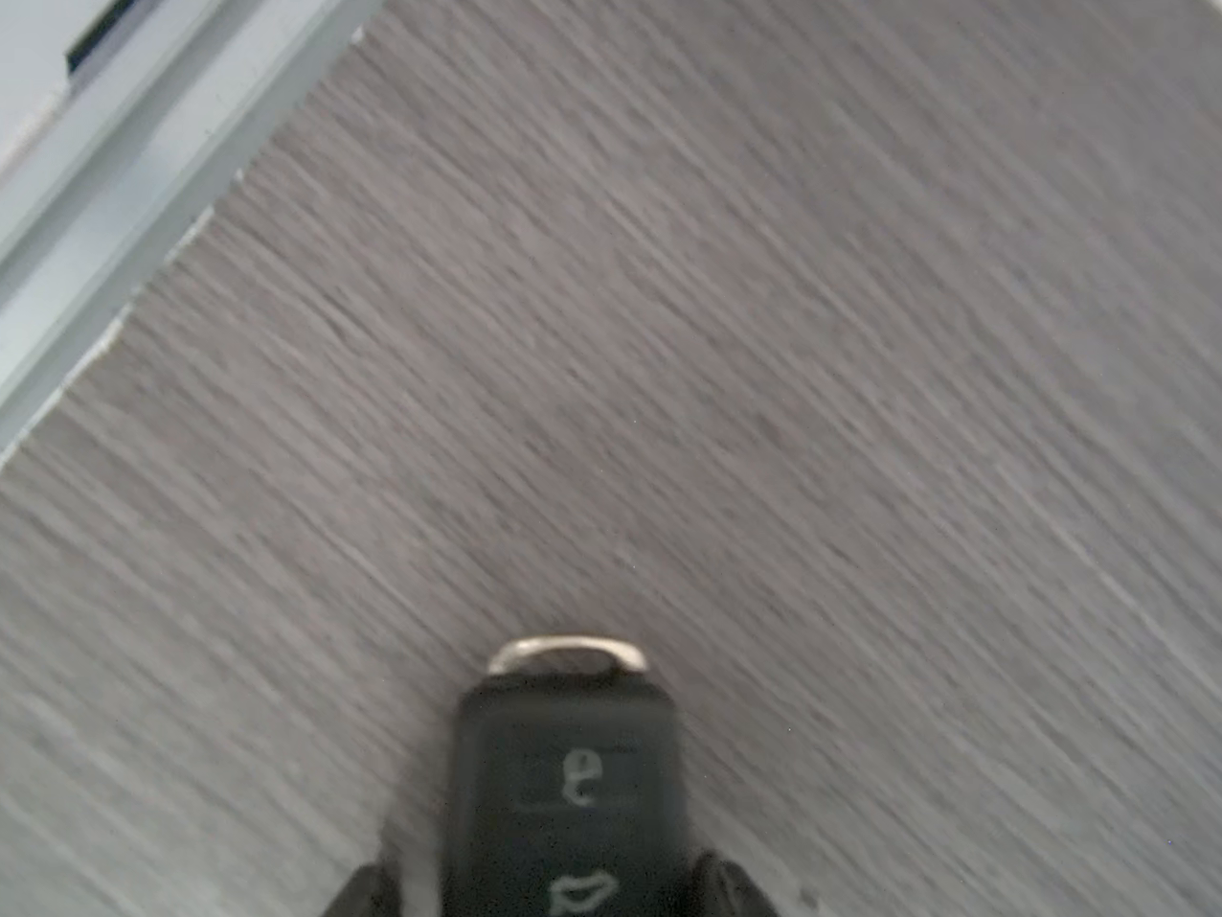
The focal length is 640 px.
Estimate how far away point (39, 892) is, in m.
0.095
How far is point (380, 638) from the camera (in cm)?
9.8
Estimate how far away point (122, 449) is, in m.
0.096
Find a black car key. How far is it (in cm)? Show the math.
Position in the image: (567, 798)
Edge pixels: (441, 886), (685, 886)
Size in the image = 685 - 441 = 244 px
Physical size: about 3.2 cm
Distance = focal length * physical size / size in the image = 640 * 3.2 / 244 = 8.4 cm
